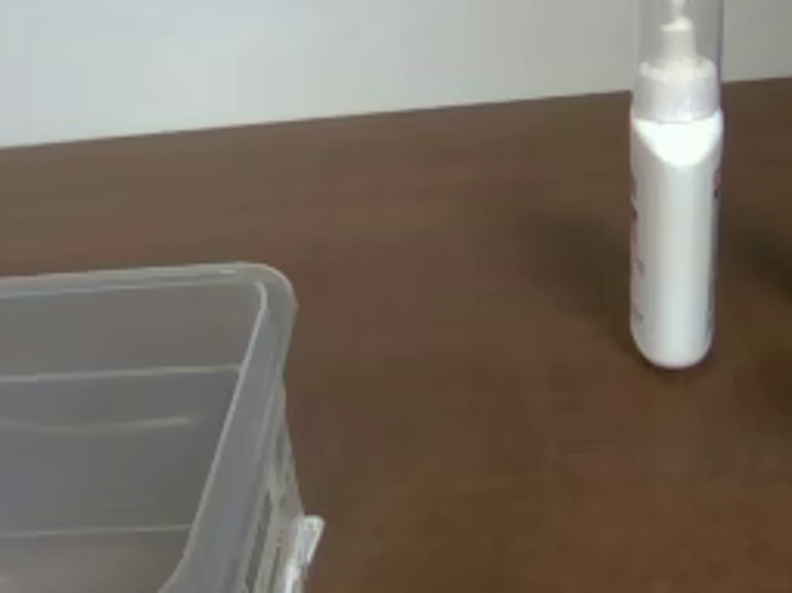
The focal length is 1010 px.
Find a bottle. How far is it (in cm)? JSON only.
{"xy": [672, 116], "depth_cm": 33.9}
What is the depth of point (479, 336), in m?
0.414
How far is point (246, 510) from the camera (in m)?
0.222
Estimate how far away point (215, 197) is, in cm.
55.2
